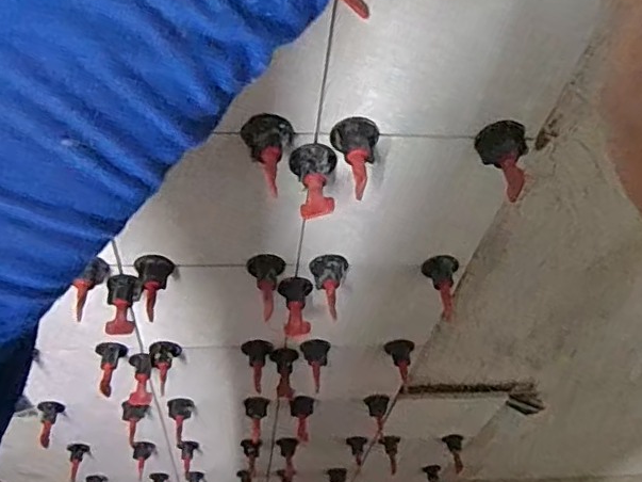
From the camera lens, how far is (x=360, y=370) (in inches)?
27.83

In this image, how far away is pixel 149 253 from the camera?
484 millimetres

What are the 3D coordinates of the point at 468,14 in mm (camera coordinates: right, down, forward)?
(80, -124, 337)

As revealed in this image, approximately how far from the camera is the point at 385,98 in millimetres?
380

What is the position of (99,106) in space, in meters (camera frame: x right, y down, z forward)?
(-0.056, -0.034, 0.150)

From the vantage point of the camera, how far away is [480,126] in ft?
1.333

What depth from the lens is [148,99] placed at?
0.158 m

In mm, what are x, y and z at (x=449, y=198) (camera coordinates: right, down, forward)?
(97, -32, 465)

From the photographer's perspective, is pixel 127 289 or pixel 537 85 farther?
pixel 127 289

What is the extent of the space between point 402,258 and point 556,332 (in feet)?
0.910

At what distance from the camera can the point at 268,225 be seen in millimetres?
470

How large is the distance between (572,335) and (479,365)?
11.3cm

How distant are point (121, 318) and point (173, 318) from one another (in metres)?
0.111

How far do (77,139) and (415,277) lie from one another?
0.432 m

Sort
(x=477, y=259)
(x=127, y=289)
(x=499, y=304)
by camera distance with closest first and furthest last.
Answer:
(x=127, y=289) → (x=477, y=259) → (x=499, y=304)

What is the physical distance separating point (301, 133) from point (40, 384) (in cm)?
76.4

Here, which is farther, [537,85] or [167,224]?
[167,224]

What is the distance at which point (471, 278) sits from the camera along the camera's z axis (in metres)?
0.590

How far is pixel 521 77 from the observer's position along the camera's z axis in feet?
1.238

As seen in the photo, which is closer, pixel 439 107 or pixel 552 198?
pixel 439 107

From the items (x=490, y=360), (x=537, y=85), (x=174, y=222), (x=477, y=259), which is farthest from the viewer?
(x=490, y=360)

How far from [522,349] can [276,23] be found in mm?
647

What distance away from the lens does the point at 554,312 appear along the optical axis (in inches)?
26.48
